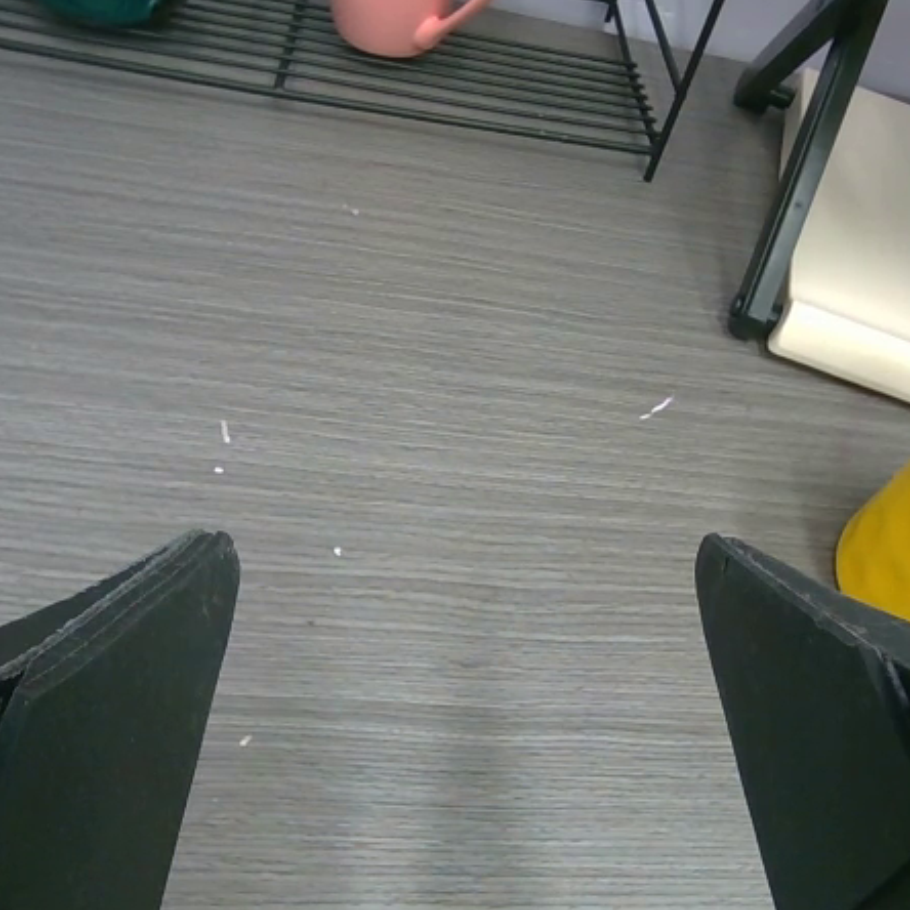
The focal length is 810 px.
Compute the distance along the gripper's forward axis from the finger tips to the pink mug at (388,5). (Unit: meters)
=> 0.379
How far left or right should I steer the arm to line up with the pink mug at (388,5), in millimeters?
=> 44 left
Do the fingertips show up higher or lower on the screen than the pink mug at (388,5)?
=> lower
